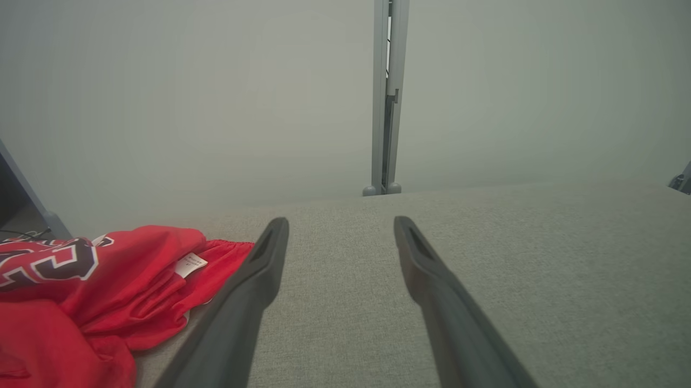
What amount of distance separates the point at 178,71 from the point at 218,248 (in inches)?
20.54

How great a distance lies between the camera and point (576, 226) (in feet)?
1.23

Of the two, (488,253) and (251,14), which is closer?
(488,253)

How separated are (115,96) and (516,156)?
3.556ft

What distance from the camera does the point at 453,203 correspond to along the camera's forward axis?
1.480 feet

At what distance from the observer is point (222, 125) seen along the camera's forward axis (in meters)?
0.68

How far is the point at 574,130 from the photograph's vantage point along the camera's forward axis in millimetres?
735

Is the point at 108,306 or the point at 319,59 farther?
the point at 319,59

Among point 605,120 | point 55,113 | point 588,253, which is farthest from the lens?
point 605,120

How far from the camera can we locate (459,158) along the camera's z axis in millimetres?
774

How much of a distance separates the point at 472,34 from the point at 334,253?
2.011 ft

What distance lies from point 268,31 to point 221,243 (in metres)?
0.50

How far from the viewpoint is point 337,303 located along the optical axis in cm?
28.0

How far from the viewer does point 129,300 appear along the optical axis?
0.23 m

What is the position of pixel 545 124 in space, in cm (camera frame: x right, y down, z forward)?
(55.9, -22.9, 72.4)

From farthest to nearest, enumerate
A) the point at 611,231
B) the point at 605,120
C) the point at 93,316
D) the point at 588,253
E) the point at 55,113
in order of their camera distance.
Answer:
the point at 605,120, the point at 55,113, the point at 611,231, the point at 588,253, the point at 93,316

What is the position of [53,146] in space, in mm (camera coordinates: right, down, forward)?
(-786, -160, 671)

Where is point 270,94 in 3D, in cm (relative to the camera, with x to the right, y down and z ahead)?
(-18.4, -27.3, 64.2)

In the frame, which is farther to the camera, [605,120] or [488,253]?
[605,120]

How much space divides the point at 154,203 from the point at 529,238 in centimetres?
93.6

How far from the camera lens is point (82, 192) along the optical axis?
2.462ft

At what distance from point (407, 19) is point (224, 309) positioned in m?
0.70

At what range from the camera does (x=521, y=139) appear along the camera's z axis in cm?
74.6
